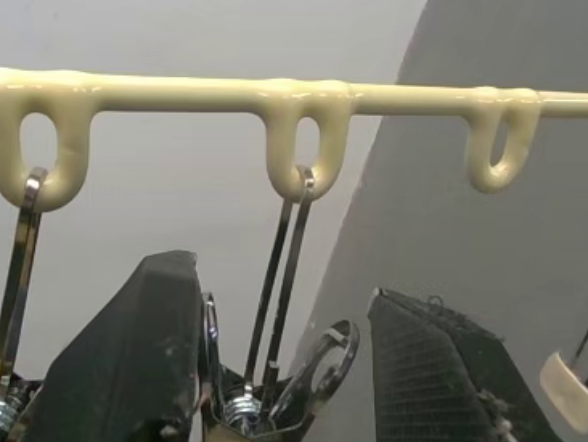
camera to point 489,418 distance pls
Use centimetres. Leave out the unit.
6.9
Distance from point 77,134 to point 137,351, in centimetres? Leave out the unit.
4.0
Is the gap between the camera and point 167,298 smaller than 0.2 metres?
Yes
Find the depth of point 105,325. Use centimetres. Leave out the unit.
7.7
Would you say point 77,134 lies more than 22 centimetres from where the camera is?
No
